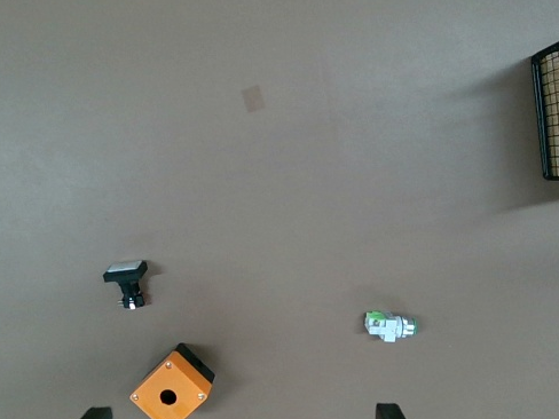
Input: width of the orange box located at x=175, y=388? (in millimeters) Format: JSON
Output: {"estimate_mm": 94}
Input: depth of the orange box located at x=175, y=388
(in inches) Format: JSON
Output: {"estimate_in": 22.3}
